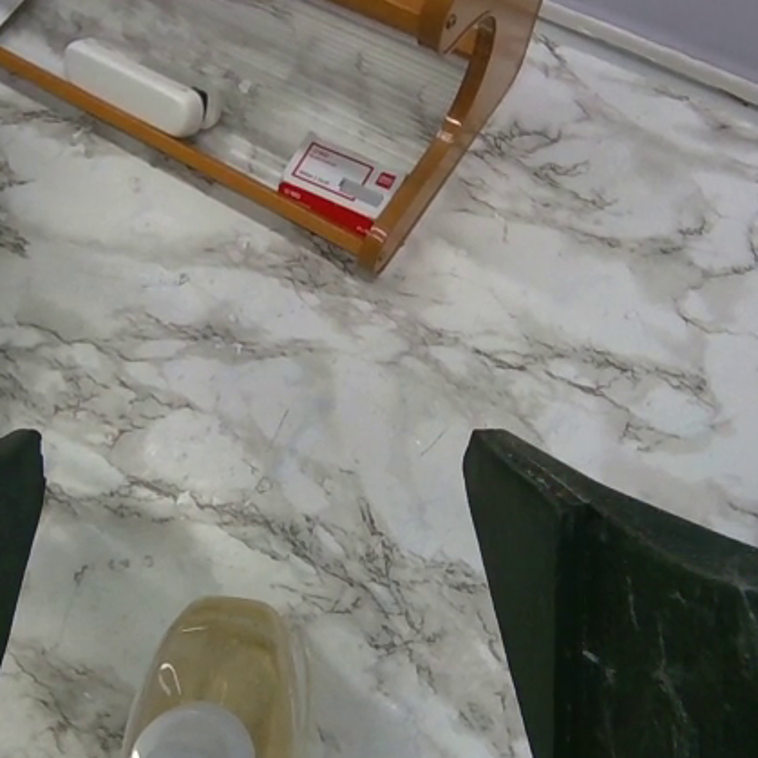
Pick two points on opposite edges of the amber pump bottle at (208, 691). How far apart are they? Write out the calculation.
Physical size ≈ 5.1 cm
Edge pixels: (142, 691), (304, 691)
Apparent size = 304 − 142 = 162 px
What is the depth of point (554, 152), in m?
0.453
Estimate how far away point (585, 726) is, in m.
0.094
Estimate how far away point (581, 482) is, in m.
0.109
